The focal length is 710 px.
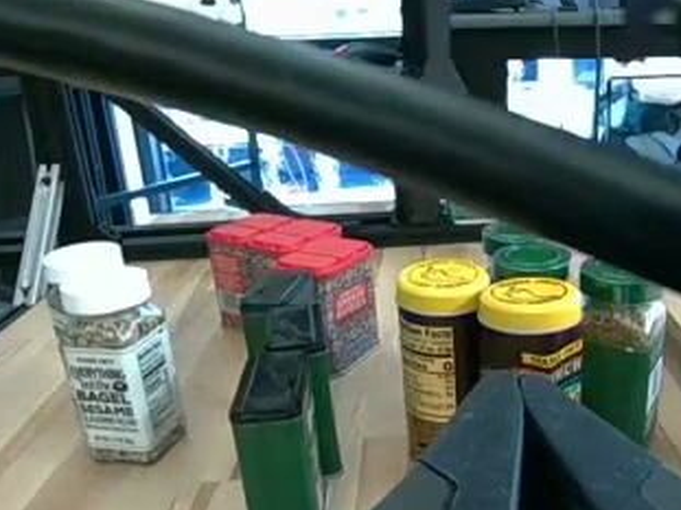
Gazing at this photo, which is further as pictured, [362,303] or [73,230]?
[73,230]

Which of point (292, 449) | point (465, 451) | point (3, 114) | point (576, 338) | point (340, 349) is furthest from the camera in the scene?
point (3, 114)

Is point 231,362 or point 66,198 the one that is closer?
point 231,362

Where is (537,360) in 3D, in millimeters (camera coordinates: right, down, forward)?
(91, 49, 318)

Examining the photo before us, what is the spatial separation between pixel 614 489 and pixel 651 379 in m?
0.321

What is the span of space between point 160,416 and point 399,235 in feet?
1.300

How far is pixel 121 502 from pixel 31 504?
49mm

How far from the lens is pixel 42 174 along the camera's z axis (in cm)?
77.9

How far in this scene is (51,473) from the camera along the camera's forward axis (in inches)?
16.96

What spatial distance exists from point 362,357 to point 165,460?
0.516 ft

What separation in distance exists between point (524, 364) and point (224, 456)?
0.643 ft

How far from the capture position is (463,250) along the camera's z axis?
0.726 meters

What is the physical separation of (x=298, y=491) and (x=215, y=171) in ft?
1.909

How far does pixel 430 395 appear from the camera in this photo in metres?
0.360

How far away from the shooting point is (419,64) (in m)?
0.682

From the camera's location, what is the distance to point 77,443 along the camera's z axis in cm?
45.9

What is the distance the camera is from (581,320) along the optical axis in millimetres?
320

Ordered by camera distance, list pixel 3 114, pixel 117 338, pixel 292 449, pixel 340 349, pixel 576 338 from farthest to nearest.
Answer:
pixel 3 114 > pixel 340 349 > pixel 117 338 > pixel 576 338 > pixel 292 449

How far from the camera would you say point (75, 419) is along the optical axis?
0.489 metres

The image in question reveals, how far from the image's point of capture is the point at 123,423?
41.5 centimetres

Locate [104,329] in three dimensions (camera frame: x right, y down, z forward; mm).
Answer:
(-124, 40, 400)

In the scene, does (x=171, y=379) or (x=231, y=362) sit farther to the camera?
(x=231, y=362)

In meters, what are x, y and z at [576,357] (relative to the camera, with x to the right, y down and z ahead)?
(0.113, 0.049, 0.325)
